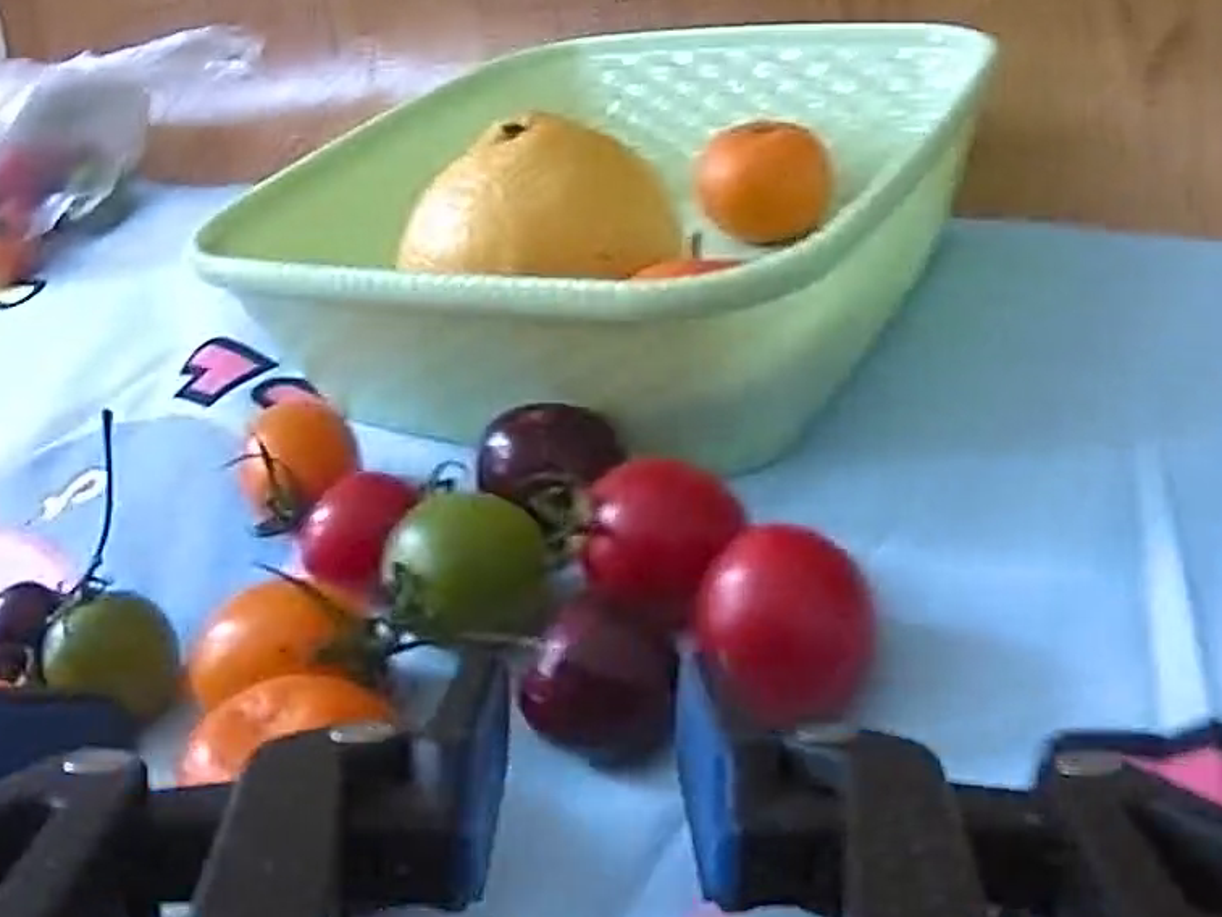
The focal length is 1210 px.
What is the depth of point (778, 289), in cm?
19.8
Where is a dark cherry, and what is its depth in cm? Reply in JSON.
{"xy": [598, 683], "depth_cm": 17.4}
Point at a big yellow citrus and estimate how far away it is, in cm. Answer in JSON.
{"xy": [536, 210], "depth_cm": 24.6}
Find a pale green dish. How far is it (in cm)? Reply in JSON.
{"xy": [777, 364], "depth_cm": 21.8}
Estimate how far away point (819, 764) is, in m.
0.097
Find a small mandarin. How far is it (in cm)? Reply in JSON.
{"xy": [764, 180], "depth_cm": 30.6}
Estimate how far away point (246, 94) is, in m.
0.494
